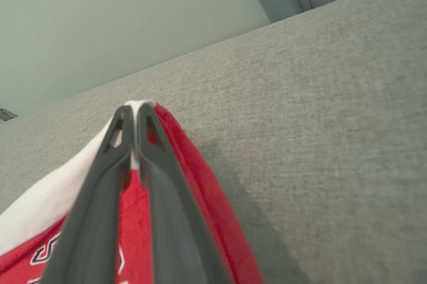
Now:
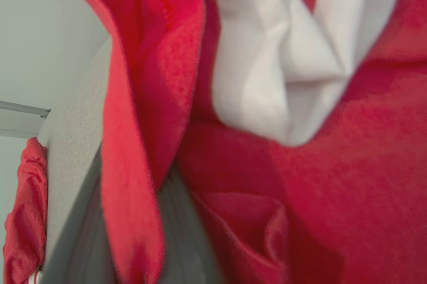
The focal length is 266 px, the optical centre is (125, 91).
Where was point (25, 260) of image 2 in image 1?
out of view
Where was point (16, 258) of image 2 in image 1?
out of view
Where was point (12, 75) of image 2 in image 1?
out of view
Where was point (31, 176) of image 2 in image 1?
out of view
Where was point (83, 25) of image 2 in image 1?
[67, 48]
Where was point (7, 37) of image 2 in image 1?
out of view
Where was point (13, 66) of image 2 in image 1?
out of view
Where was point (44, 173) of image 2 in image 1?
out of view
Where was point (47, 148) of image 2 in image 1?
out of view
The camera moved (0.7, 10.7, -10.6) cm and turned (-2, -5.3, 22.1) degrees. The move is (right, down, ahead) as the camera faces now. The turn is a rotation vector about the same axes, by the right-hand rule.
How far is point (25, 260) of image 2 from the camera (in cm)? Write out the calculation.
In image 1: out of view, so can't triangulate
Depth by eye ≈ 37.5 cm
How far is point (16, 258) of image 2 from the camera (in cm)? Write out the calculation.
In image 1: out of view, so can't triangulate
Depth by eye ≈ 37.2 cm
